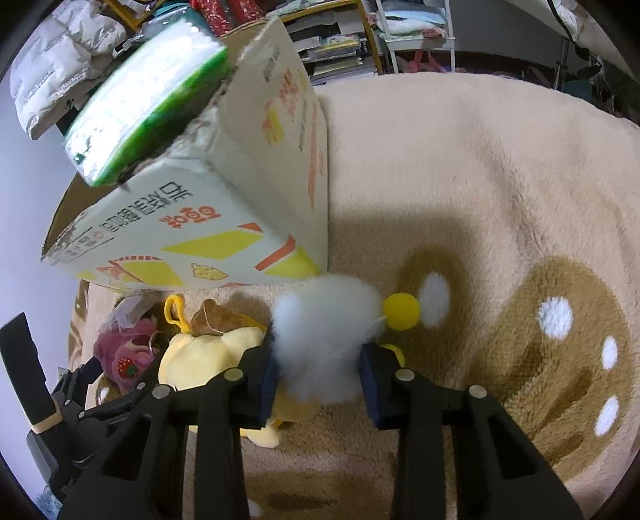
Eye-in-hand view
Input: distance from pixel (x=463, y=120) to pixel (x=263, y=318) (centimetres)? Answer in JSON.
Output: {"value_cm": 21.3}
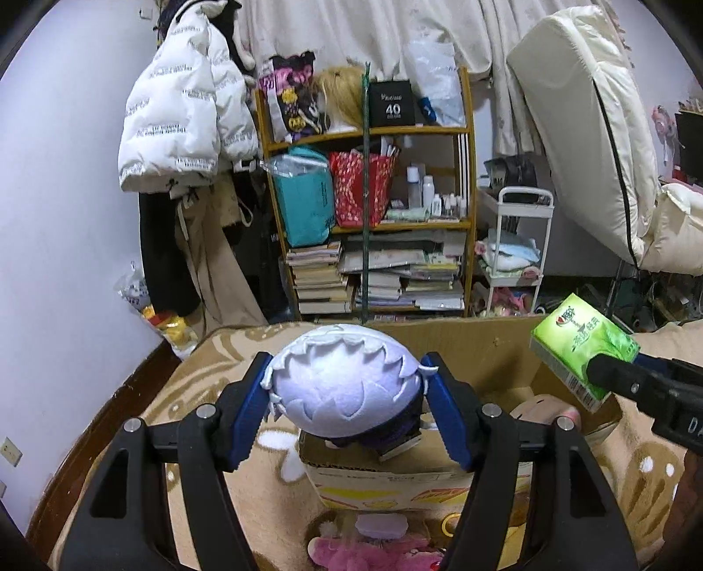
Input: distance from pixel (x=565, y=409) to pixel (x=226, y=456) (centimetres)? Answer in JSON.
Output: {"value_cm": 20.8}
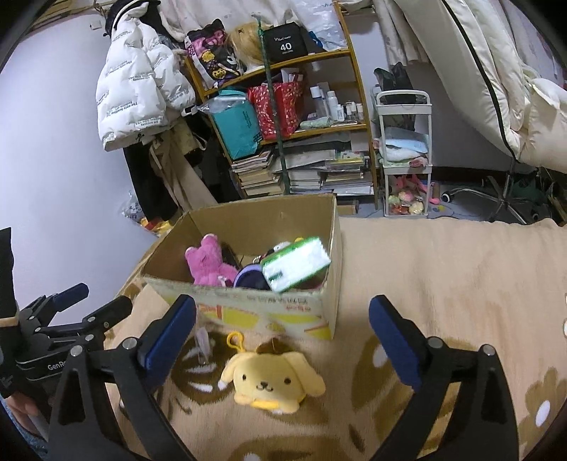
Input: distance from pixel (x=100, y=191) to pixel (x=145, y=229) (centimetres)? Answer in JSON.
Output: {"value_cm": 39.5}
